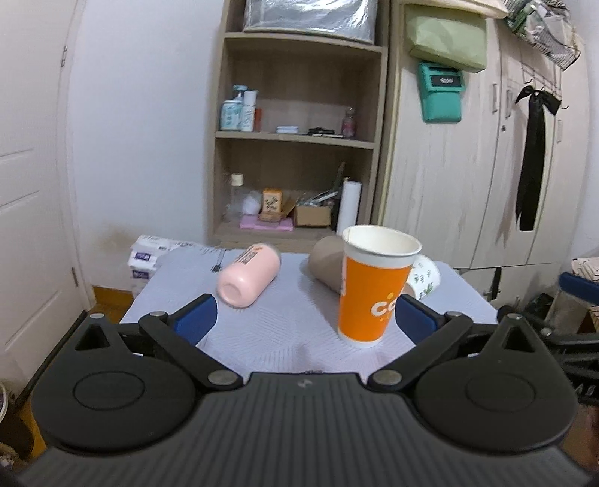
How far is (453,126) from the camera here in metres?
0.69

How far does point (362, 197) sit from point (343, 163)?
22.9 centimetres

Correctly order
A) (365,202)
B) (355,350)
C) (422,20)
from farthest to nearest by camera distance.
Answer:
(365,202) > (422,20) > (355,350)

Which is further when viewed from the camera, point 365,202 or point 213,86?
point 365,202

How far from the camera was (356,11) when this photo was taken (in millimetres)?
612

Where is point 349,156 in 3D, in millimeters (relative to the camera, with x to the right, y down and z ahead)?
(176, -284, 1013)

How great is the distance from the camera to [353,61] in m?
0.81

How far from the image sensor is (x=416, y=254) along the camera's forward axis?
276mm

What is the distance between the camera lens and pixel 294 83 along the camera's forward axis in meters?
0.93

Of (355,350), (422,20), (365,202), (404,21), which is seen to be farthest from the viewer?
(365,202)

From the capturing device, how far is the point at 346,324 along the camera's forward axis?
31.5 cm

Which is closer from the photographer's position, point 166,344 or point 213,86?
point 166,344

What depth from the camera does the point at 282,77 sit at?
0.92 meters

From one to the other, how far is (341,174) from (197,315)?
974mm

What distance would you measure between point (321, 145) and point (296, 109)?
6.61 inches

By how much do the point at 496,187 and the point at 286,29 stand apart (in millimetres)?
822

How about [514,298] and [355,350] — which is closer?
[355,350]

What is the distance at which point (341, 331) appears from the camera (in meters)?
0.33

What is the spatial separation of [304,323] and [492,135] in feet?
2.70

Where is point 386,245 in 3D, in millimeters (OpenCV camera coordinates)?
(100, 16, 325)

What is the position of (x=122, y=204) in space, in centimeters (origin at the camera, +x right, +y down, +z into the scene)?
(-84.6, -12.8, 111.2)

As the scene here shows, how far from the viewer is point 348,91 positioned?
3.128 feet

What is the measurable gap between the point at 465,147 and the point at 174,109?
1098 mm
